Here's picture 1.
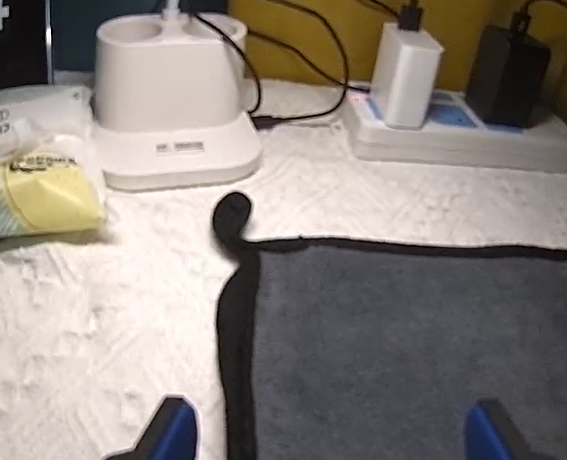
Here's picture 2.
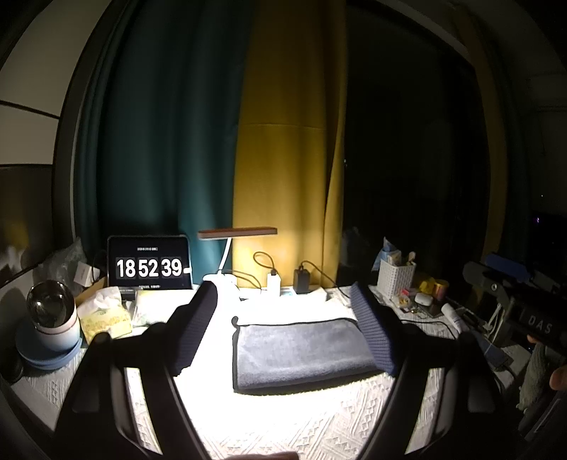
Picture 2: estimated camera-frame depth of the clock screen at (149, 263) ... 50.6 centimetres.
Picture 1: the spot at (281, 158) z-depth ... 31.7 centimetres.
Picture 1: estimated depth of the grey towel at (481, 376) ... 19.0 centimetres.
